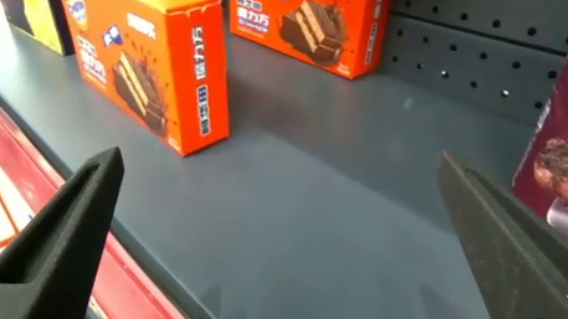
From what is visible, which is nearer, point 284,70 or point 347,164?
point 347,164

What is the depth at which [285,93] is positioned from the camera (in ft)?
1.157

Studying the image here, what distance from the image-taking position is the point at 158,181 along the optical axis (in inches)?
9.97

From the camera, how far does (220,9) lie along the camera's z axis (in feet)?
0.777

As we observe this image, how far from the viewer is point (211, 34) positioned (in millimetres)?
240

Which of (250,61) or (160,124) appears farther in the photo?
(250,61)

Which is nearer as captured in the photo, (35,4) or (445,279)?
(445,279)

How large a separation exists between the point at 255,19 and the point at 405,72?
162 mm

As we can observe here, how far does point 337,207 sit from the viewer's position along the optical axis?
0.243 m

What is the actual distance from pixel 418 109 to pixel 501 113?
6.5 cm

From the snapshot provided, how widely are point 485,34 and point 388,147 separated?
125mm

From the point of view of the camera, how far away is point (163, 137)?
281 millimetres

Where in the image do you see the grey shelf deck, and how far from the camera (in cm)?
(354, 237), 22.6 cm

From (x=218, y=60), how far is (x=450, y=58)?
0.679 feet

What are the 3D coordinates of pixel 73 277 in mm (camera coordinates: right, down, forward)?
(-46, 26, 83)

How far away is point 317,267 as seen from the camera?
0.210 m

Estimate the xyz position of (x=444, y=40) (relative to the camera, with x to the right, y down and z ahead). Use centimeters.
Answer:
(13.2, -9.9, 34.9)

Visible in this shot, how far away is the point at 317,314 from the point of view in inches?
7.48
